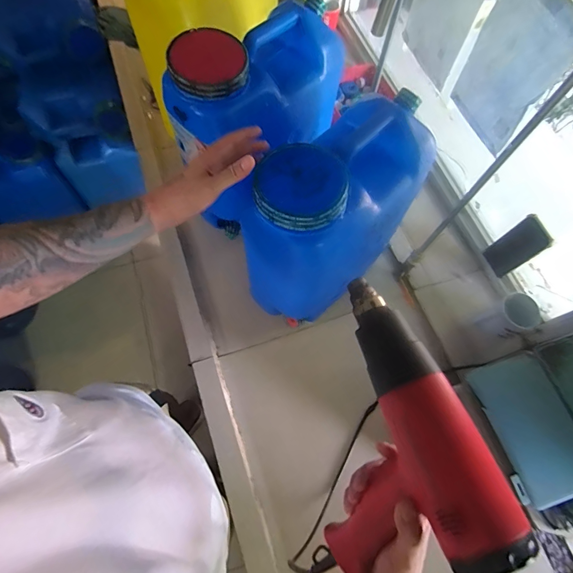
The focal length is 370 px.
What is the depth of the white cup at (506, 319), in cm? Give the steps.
Edge pixels: (485, 330), (528, 295)
Physical span across the line of sight ≈ 11.6 cm
Apparent span = √((528 − 485)² + (330 − 295)²) = 55 px
Distance = focal length × physical span / apparent span = 370 × 11.6 / 55 = 78.0 cm
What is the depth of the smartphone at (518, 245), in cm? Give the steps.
Edge pixels: (488, 264), (545, 227)
Physical span across the line of sight ≈ 14.6 cm
Apparent span = √((545 − 488)² + (264 − 227)²) = 68 px
Distance = focal length × physical span / apparent span = 370 × 14.6 / 68 = 79.4 cm
